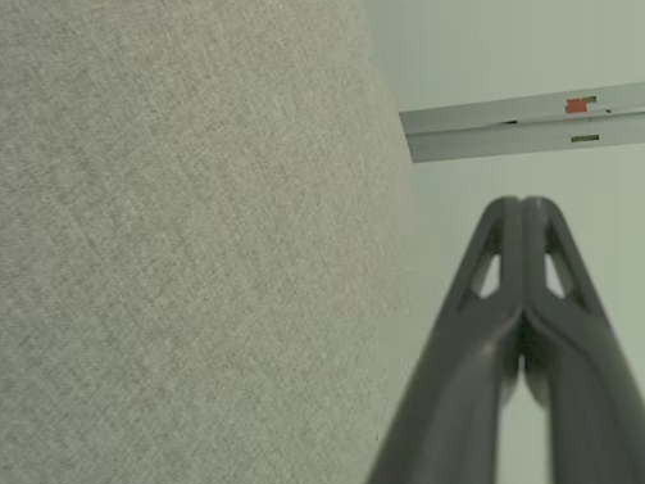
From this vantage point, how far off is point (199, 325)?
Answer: 239 mm.
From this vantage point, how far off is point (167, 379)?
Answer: 225 mm.
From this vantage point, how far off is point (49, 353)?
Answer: 191 mm.
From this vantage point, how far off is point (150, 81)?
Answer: 223 mm.
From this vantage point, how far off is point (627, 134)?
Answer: 696 mm.
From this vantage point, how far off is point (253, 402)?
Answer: 262 mm.
